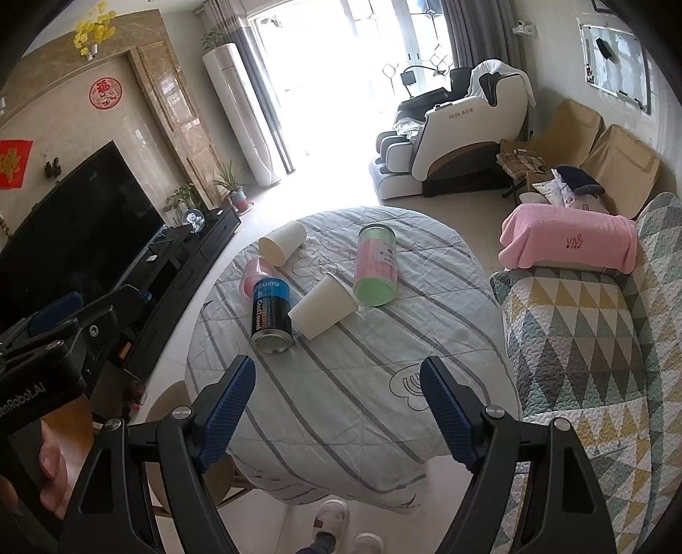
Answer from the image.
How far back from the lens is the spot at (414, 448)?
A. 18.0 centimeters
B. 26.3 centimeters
B
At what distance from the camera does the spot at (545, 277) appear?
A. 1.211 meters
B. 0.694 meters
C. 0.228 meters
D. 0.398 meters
B
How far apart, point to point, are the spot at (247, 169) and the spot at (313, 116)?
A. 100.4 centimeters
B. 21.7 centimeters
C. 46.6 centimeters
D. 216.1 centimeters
A
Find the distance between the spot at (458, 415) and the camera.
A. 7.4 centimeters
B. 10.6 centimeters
A
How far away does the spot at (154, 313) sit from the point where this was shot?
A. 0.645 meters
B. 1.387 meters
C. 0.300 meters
B
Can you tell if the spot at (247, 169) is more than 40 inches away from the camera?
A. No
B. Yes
B
